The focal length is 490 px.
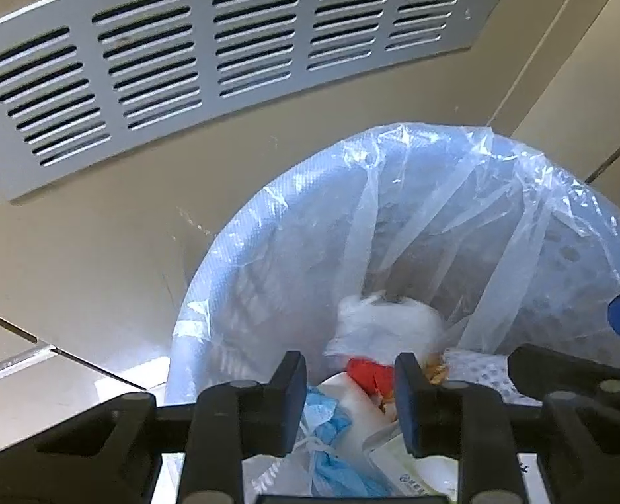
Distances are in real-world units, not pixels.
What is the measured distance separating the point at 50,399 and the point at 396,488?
1.108 feet

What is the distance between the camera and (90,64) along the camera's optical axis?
0.452 feet

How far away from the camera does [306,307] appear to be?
0.28 metres

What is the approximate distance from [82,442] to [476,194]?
0.21 m

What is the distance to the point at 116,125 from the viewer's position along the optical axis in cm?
17.0

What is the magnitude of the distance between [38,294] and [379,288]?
8.19 inches

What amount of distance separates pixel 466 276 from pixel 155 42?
21.5cm

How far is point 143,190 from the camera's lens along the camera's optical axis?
217 mm

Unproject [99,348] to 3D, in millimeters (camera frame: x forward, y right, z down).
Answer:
(361, -167, 76)

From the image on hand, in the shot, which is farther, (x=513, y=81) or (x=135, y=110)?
(x=513, y=81)

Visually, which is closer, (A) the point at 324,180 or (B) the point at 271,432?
(B) the point at 271,432

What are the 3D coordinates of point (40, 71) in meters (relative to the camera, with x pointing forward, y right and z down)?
(0.130, -0.085, -0.055)

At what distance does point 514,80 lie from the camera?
27.5 cm

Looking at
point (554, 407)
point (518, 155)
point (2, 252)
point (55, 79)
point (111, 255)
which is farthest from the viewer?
point (111, 255)

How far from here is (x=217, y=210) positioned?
0.26 m

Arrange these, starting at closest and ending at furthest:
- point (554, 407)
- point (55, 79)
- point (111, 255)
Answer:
point (554, 407) → point (55, 79) → point (111, 255)

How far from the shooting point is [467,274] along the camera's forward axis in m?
0.28

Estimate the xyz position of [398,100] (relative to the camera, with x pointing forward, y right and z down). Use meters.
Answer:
(0.244, 0.045, -0.078)

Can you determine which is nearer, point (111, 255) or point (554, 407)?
point (554, 407)

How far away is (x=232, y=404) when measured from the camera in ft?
0.32

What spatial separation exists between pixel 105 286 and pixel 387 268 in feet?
0.56

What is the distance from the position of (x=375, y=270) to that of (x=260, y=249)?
0.341 feet

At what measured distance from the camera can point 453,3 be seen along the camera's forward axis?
0.605 ft
